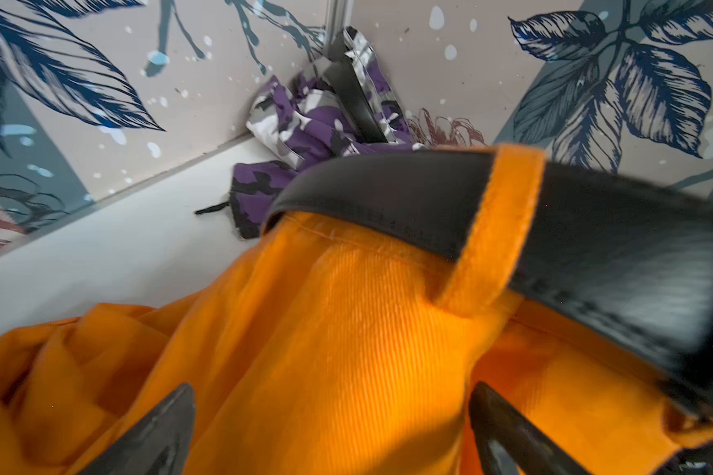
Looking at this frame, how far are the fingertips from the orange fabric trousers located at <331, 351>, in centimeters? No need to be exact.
About 2 cm.

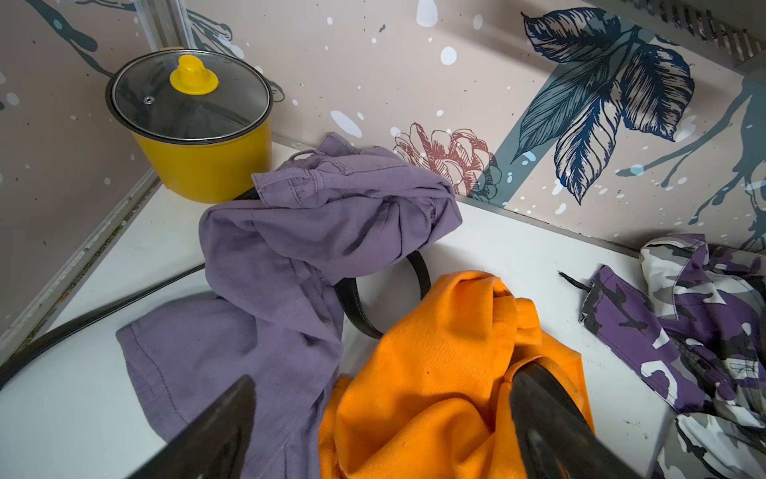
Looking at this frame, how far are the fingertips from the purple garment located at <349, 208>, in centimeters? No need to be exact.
About 25 cm.

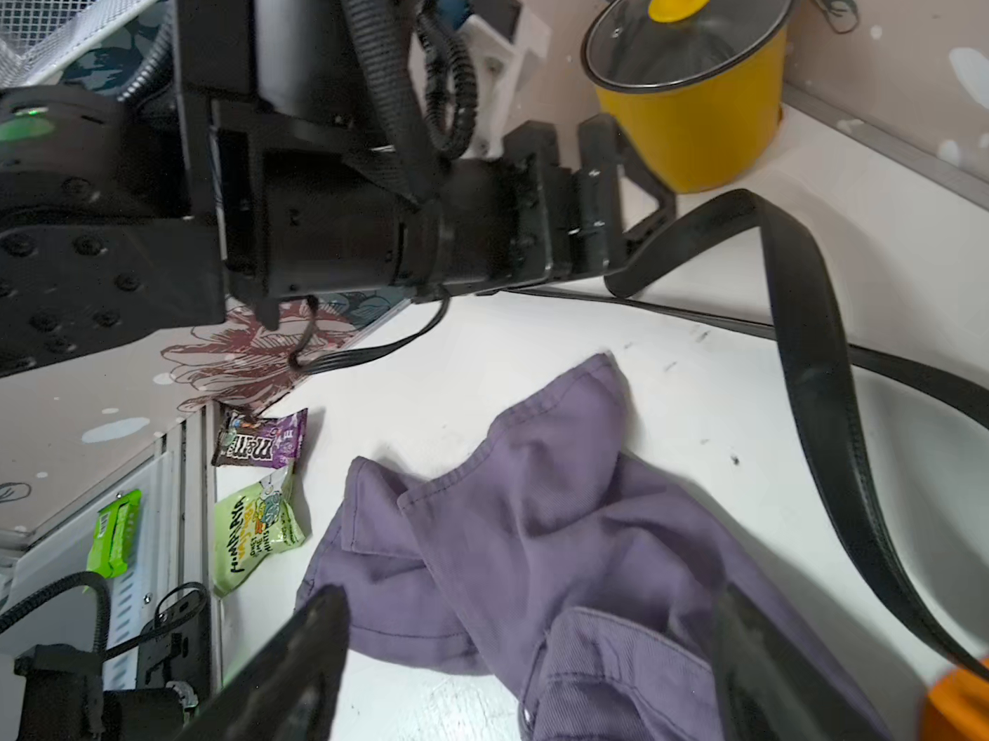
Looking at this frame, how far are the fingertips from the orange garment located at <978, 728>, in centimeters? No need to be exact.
About 28 cm.

